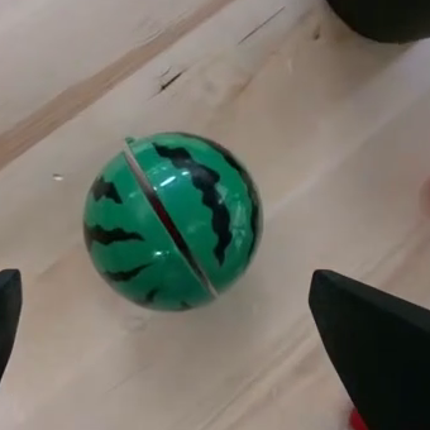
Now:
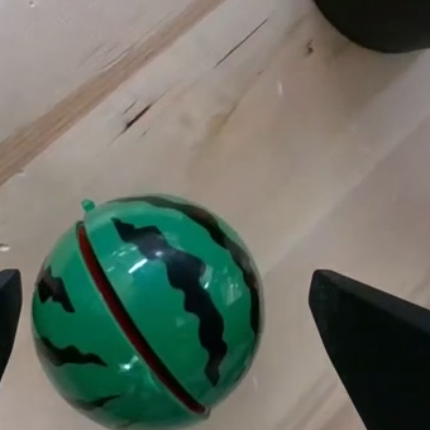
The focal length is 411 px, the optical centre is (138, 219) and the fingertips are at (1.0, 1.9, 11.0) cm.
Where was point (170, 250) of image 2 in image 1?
[195, 165]
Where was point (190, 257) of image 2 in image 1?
[209, 171]
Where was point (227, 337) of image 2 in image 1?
[232, 229]
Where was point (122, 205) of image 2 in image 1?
[158, 137]
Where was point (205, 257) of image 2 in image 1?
[220, 171]
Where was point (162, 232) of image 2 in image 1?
[189, 152]
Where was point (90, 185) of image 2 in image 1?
[129, 132]
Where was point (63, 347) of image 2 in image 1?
[112, 229]
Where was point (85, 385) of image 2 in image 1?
[122, 259]
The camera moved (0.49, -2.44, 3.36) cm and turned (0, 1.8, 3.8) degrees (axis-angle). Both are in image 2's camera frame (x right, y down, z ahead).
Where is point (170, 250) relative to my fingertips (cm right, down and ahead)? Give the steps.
Same point in image 1: (195, 165)
Lens distortion: small
Corrected for the turn = (195, 165) rotated by (0, -1.8, -3.8) degrees = (178, 162)
Shift in y = 162 - 250 = -88 px
Pixels from centre = 162 - 219 = -57 px
Depth = (focal length · move down - pixels from centre · move ahead) / shift = (411 · (-2.44) - (-57) · 3.36) / (-88) = (-1002.84 - (-191.52)) / (-88) = -811.32 / (-88) = 9.2 cm
Right of the camera = (x - centre x) · depth / focal length = (170 - 138) · 9.2 / 411 = 0.7 cm
Down from the camera = (y - centre y) · depth / focal length = (250 - 219) · 9.2 / 411 = 0.7 cm
Offset = (right, down, depth) - fingertips = (0.7, 0.7, 9.2) - (1.0, 1.9, 11.0) = (-0.3, -1.2, -1.8) cm
Between the fingers? maybe
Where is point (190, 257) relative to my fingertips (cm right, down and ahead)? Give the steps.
Same point in image 1: (209, 171)
Lens distortion: small
Corrected for the turn = (209, 171) rotated by (0, -1.8, -3.8) degrees = (192, 167)
Shift in y = 167 - 257 = -90 px
Pixels from centre = 167 - 219 = -52 px
Depth = (focal length · move down - pixels from centre · move ahead) / shift = (411 · (-2.44) - (-52) · 3.36) / (-90) = (-1002.84 - (-174.72)) / (-90) = -828.12 / (-90) = 9.2 cm
Right of the camera = (x - centre x) · depth / focal length = (190 - 138) · 9.2 / 411 = 1.2 cm
Down from the camera = (y - centre y) · depth / focal length = (257 - 219) · 9.2 / 411 = 0.9 cm
Offset = (right, down, depth) - fingertips = (1.2, 0.9, 9.2) - (1.0, 1.9, 11.0) = (0.2, -1.0, -1.8) cm
Between the fingers? maybe
